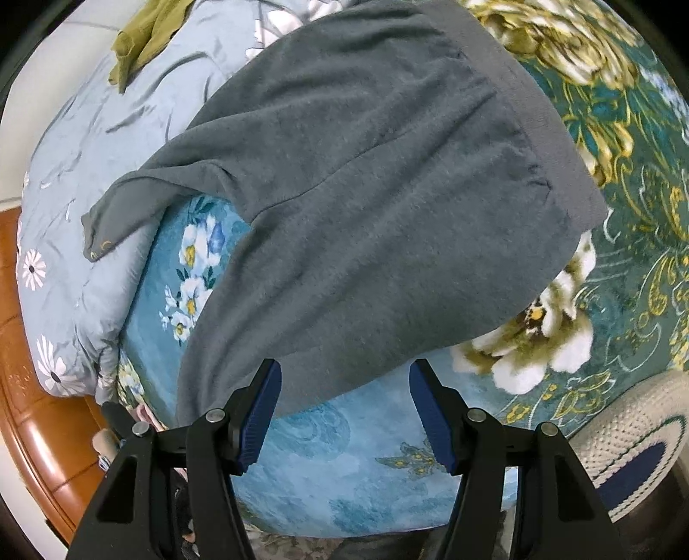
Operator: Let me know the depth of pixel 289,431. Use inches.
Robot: ~12.1 in.
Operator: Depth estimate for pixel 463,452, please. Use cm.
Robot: ~6.1 cm.
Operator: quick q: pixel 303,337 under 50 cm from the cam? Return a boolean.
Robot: True
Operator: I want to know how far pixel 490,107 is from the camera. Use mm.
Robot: ~144 mm.
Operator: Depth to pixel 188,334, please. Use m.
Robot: ~0.344 m.
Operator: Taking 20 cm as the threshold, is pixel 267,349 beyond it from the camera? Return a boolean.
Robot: True
